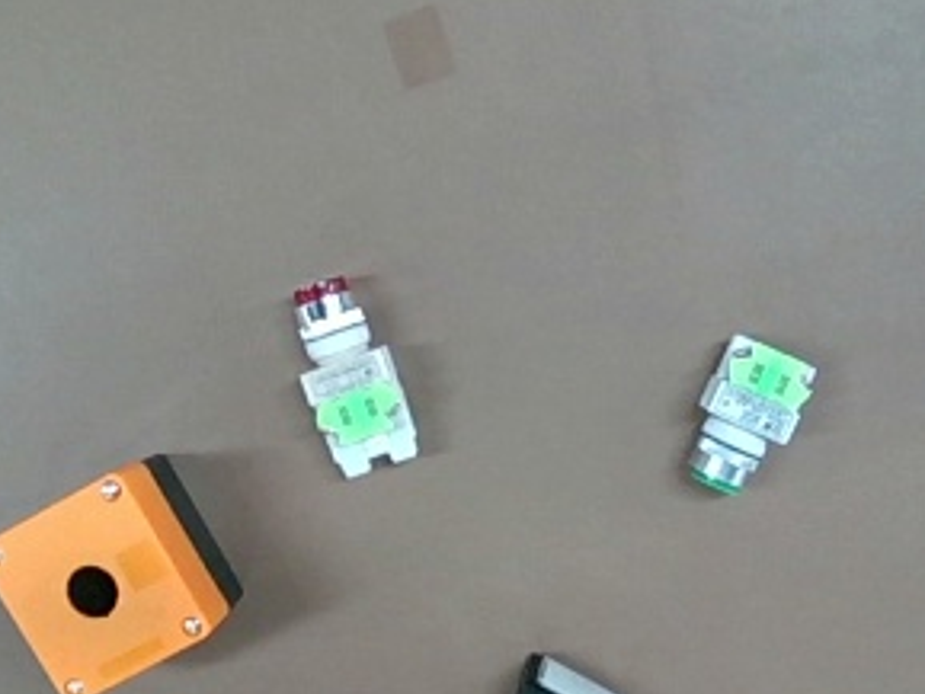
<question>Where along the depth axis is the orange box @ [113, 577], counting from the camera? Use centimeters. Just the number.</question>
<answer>50.5</answer>
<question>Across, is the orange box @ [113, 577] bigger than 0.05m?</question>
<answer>Yep</answer>
